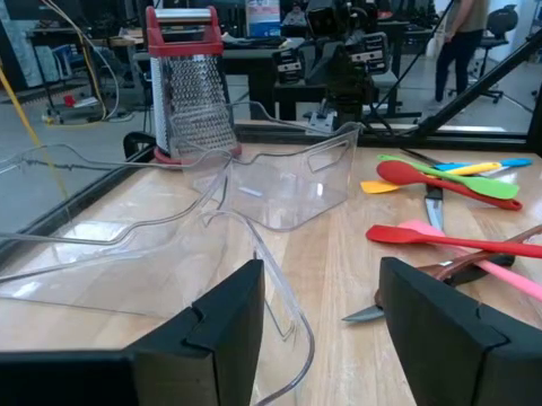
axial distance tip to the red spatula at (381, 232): 303 millimeters
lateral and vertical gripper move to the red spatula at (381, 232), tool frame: right: 103 millimeters, down: 123 millimeters
